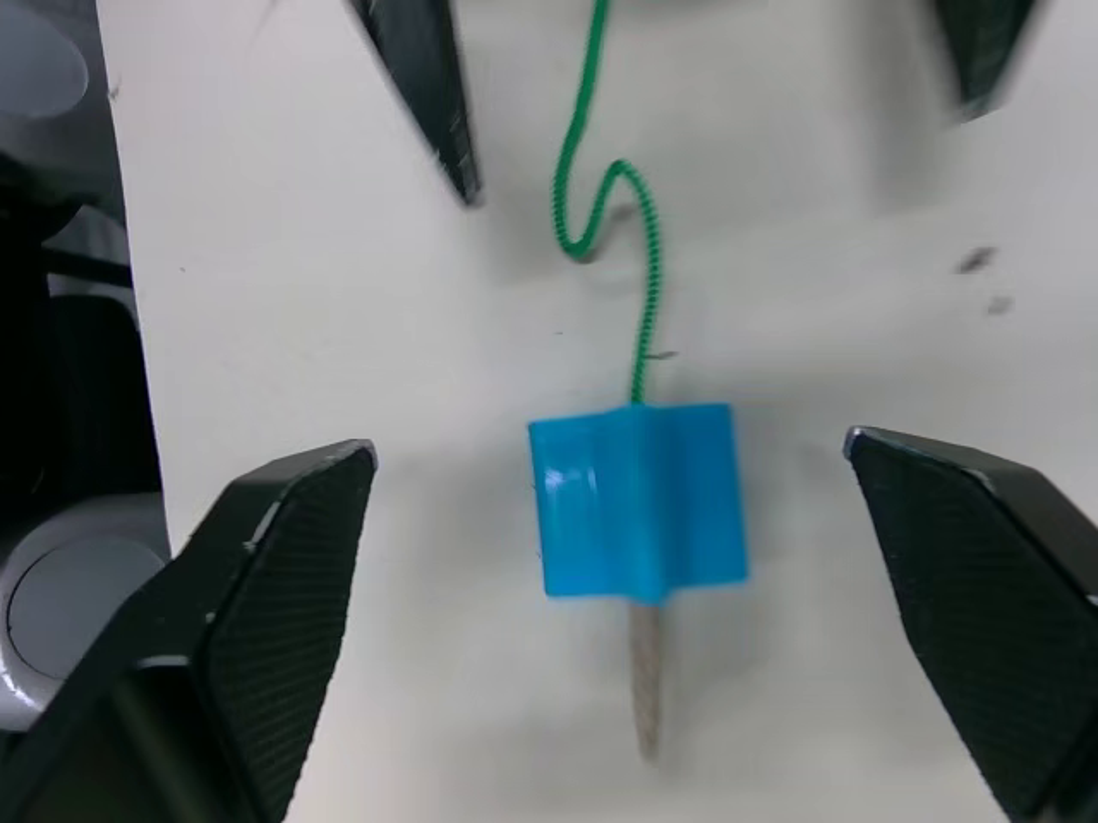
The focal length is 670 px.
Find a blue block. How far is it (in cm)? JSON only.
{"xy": [635, 480], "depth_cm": 10.4}
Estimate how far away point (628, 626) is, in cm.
12.2
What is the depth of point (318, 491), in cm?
8.0
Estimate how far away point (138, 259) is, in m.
0.146
